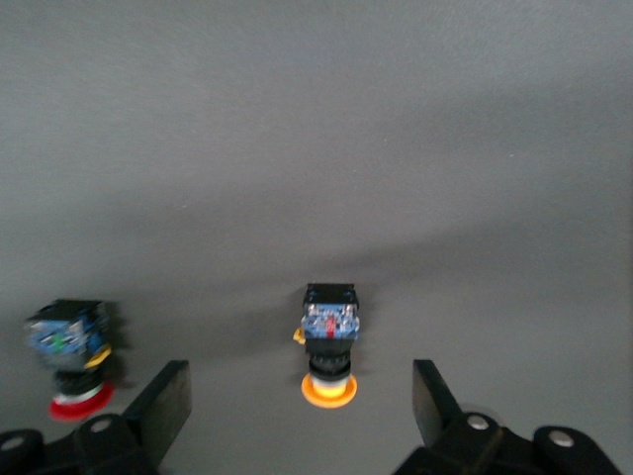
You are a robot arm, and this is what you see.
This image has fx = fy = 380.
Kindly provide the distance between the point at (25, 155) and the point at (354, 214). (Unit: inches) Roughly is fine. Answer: ~8 inches
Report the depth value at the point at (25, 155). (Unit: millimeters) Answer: ~233 millimeters
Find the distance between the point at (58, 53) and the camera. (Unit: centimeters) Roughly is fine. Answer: ~21 centimeters
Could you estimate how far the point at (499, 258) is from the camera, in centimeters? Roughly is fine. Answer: ~26 centimeters
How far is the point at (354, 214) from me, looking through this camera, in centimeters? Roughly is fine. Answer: ~25 centimeters
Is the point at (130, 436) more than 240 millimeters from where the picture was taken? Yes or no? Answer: no
